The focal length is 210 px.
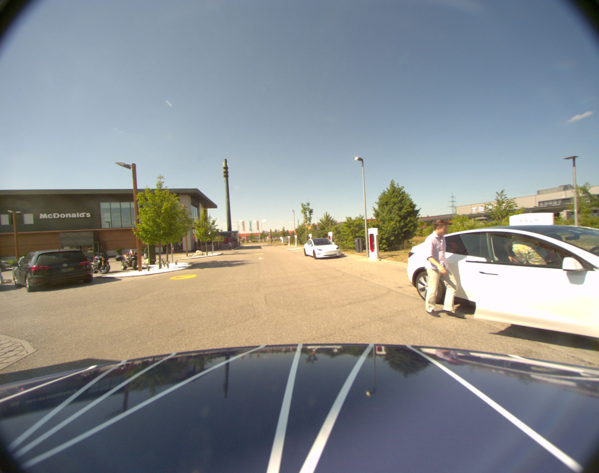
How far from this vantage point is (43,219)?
28062mm

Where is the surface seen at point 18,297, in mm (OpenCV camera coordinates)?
(-10528, 2174, 7849)

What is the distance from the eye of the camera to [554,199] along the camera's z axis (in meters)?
49.4

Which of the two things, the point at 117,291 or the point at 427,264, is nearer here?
the point at 427,264

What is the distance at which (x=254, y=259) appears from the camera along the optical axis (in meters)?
16.7

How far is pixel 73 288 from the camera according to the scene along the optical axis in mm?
8791

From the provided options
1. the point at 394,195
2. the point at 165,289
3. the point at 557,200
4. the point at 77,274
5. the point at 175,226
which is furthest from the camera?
the point at 557,200

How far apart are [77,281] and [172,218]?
467 centimetres

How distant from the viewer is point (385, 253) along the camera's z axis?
1475 centimetres

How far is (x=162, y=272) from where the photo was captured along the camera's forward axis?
37.0 feet

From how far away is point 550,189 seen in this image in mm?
53624

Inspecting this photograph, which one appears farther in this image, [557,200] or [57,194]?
[557,200]

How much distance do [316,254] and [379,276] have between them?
6.28 m

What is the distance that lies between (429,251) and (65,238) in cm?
4092

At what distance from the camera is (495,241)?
11.6 ft

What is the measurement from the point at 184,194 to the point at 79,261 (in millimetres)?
24695

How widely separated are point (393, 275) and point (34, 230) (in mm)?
43656

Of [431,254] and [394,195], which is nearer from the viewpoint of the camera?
[431,254]

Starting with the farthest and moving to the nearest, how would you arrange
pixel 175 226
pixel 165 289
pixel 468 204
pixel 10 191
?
pixel 468 204 → pixel 10 191 → pixel 175 226 → pixel 165 289

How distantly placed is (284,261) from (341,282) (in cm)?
782

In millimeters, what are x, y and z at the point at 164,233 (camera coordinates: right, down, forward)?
(-7712, -295, 11943)

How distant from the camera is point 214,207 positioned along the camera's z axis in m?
46.0

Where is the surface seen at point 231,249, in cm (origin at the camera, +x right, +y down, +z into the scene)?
(-1087, 160, 3310)
